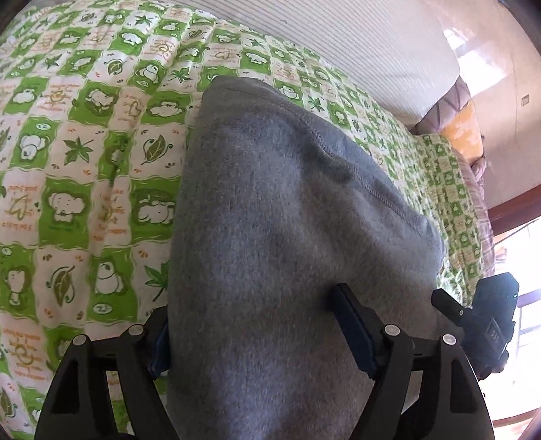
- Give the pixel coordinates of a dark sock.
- I can't find the dark sock in this picture.
